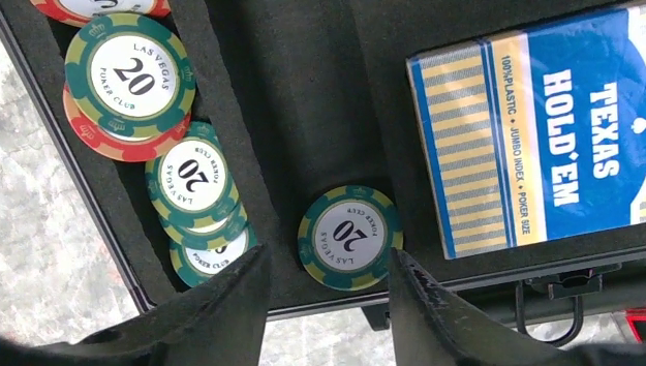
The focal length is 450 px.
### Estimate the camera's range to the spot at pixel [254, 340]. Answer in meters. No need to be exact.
About 0.12 m.

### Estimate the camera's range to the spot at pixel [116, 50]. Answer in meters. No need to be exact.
About 0.15 m.

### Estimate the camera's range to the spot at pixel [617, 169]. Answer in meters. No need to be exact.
About 0.13 m.

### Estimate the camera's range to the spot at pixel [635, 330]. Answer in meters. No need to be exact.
About 0.21 m.

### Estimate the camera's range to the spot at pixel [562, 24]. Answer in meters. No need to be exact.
About 0.12 m.

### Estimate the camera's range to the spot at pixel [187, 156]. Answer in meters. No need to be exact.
About 0.17 m.

